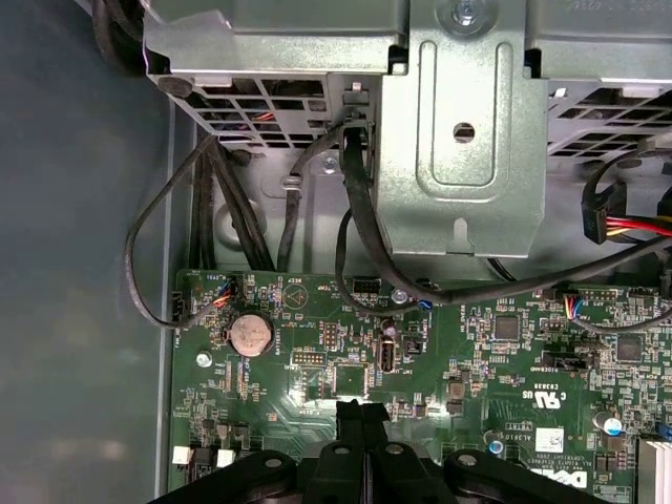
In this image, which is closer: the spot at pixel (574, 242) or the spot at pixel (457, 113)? spot at pixel (457, 113)
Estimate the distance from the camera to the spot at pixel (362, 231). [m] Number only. 0.131
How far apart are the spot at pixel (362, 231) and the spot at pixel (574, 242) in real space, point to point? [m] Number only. 0.139
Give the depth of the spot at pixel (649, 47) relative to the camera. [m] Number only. 0.120
